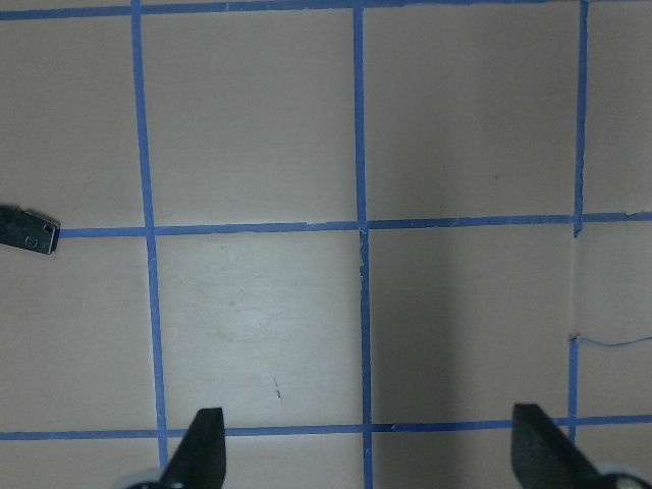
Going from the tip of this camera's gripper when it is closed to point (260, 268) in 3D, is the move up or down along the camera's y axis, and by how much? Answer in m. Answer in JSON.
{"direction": "up", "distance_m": 0.032}

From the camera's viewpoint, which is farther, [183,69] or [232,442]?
[232,442]

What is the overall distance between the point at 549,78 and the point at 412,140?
0.163 metres

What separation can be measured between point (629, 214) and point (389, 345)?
1.011 feet

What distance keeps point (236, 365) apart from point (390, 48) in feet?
1.297

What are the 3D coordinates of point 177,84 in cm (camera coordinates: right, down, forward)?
(-16.5, -17.8, 51.7)

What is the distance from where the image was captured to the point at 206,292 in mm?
540

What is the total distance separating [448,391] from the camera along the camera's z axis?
0.552 meters

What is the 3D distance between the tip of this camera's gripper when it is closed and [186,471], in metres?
0.067

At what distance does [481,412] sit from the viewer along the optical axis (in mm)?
554

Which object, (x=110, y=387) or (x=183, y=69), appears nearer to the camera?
(x=183, y=69)

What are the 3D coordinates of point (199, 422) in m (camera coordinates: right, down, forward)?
(-0.037, 0.050, 0.135)

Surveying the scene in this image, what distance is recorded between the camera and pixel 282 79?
51.6 cm

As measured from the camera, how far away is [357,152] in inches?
20.65

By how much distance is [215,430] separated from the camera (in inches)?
5.31

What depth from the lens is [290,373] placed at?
0.550 metres

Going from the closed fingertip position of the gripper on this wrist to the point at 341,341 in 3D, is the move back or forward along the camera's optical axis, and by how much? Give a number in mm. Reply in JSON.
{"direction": "forward", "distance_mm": 386}

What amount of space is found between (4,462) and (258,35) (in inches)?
22.77

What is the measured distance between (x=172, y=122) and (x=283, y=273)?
20.7 centimetres

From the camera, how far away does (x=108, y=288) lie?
54.0cm

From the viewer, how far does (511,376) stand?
21.67 inches

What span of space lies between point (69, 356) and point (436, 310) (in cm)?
42.8

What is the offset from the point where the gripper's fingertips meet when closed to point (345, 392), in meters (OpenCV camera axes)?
(0.008, 0.114, 0.392)

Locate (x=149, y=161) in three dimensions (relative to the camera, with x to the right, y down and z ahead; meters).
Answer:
(-0.199, -0.094, 0.525)

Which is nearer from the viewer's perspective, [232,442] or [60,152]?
[60,152]
